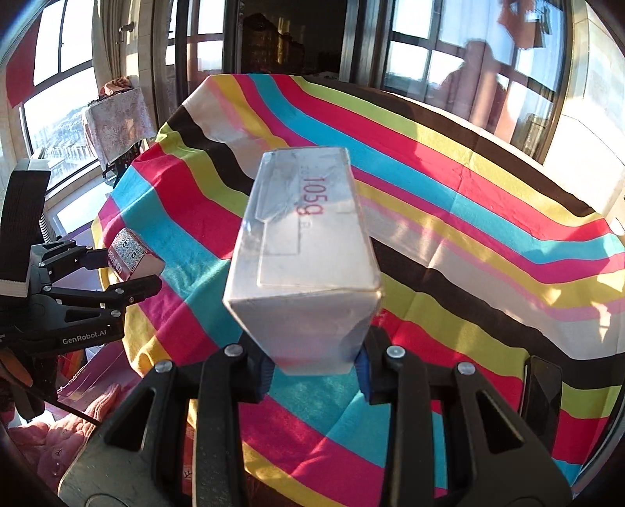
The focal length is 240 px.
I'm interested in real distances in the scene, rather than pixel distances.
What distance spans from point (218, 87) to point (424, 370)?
50.8 centimetres

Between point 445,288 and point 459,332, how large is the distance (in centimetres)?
5.9

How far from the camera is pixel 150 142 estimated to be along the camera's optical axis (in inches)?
55.18

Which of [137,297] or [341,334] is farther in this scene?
[137,297]

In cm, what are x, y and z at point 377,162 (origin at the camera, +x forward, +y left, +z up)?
(44.7, -12.3, 16.3)

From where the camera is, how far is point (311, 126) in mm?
485

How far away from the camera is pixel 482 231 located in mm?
343

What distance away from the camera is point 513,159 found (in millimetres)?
351

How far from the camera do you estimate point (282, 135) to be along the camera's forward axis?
1.533ft

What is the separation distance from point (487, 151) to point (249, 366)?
537 mm

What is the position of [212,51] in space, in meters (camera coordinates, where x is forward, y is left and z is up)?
(0.898, 0.557, 1.044)

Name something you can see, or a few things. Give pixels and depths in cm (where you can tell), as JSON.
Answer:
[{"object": "flat black phone", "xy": [541, 394]}, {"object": "long white box", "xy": [305, 254], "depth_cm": 6.2}]

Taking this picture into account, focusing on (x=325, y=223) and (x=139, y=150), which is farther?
(x=139, y=150)

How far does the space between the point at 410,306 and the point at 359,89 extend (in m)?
0.497

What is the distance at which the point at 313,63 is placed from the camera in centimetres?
282.6

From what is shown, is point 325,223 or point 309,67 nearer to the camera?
point 325,223

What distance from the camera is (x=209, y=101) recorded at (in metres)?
0.362

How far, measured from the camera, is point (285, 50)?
100.35 inches
